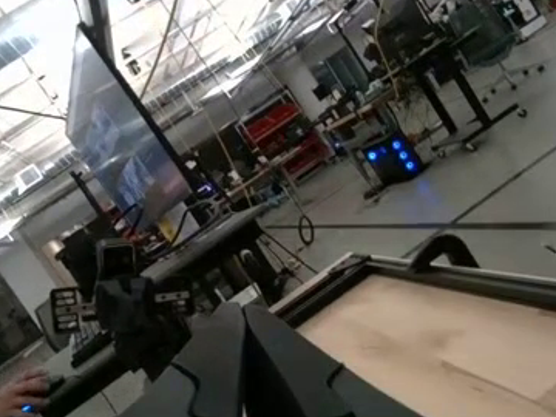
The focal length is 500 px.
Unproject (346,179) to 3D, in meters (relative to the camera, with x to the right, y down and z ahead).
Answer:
(0.698, -0.293, 5.520)

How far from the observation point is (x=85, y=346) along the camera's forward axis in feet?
3.825

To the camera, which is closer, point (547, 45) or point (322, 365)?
point (322, 365)

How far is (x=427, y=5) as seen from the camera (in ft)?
17.081

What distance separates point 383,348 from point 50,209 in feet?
15.481

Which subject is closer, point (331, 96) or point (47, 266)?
point (47, 266)

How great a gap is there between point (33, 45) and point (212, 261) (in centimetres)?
308.2

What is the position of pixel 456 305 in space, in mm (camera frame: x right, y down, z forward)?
(199, 111, 604)

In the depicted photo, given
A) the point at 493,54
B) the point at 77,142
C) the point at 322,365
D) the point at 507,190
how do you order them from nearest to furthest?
1. the point at 322,365
2. the point at 77,142
3. the point at 507,190
4. the point at 493,54

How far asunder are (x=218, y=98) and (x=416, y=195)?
207.8 cm

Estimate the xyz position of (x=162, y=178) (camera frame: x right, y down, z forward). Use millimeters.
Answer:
(-265, -69, 1132)

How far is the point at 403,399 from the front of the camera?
1.604 ft

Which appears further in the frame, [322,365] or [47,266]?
[47,266]

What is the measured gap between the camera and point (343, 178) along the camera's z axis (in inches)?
216.98

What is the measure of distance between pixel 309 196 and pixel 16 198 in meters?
2.970

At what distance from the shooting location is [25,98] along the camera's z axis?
176.53 inches

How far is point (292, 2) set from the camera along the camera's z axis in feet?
17.063

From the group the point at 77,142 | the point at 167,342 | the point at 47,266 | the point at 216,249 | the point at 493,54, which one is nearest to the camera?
the point at 167,342

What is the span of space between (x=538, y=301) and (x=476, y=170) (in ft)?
12.899

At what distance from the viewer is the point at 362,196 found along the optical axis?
18.046 feet

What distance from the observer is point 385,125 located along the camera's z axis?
16.960ft

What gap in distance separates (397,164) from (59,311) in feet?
15.864

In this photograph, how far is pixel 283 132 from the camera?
5292 millimetres
